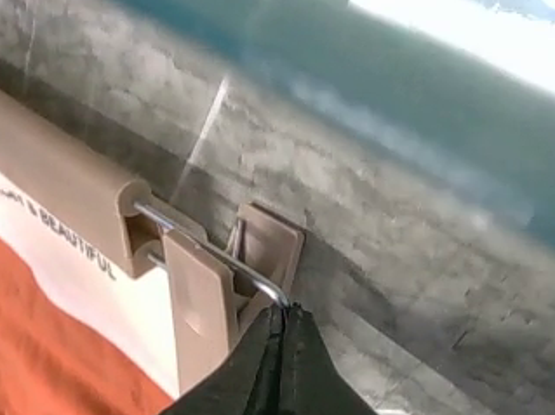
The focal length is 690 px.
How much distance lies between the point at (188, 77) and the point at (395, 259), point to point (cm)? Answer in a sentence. I get 6.9 centimetres.
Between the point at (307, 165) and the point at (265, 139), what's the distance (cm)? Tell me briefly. Straight line: 1.3 centimetres.
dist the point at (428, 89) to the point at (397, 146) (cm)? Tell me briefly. Approximately 1.4 centimetres.
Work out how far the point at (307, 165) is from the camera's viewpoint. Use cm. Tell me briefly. About 14.9 centimetres.
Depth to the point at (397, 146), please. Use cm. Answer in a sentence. It's about 12.9 centimetres away.
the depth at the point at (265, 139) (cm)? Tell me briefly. About 15.6 centimetres.
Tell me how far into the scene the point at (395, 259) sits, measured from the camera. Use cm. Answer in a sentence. I'd estimate 14.0 centimetres.
